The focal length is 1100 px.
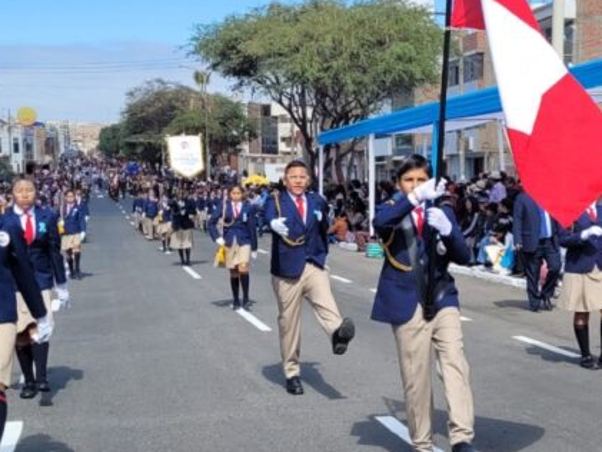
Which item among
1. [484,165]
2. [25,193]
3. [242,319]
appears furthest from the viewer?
[484,165]

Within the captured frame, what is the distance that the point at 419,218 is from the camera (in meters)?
6.82

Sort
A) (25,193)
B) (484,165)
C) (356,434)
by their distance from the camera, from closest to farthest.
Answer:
1. (356,434)
2. (25,193)
3. (484,165)

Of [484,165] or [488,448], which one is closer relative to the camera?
[488,448]

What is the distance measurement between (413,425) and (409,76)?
3856 centimetres

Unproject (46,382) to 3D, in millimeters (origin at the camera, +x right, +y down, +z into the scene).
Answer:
(-2348, 1454, 10342)

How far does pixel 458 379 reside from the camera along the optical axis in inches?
266

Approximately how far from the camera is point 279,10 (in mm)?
48661

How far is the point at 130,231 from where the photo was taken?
46011mm

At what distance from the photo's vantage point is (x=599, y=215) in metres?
10.5

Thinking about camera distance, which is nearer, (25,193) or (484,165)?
(25,193)

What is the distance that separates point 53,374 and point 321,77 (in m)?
34.0

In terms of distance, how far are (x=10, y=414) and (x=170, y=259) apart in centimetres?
2002

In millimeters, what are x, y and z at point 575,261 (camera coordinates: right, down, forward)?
(2682, 337, 10574)

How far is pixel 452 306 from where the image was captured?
6.88 meters

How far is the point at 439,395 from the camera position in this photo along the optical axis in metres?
9.39

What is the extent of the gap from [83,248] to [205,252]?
17.9ft

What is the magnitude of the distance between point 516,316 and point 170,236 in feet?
50.4

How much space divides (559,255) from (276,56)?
30.3m

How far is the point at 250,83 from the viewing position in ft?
162

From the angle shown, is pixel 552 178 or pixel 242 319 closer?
pixel 552 178

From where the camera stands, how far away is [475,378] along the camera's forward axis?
1024cm

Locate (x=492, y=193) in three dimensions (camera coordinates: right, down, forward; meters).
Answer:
(4.32, -0.73, 24.60)
